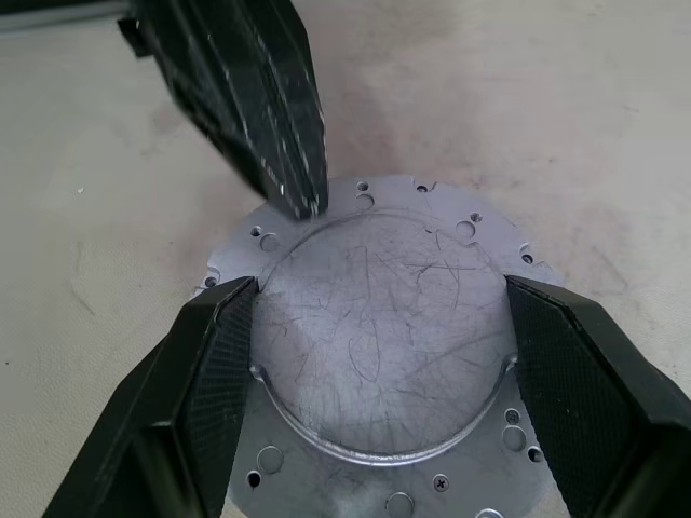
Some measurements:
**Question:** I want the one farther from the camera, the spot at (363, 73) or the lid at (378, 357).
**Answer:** It's the spot at (363, 73).

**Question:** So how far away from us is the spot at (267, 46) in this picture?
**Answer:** Roughly 9.6 cm from the viewpoint.

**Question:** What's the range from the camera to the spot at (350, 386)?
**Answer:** About 9.2 cm.

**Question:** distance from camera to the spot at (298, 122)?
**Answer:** 9.9 cm from the camera.

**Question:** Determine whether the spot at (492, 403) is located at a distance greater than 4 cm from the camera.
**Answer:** yep

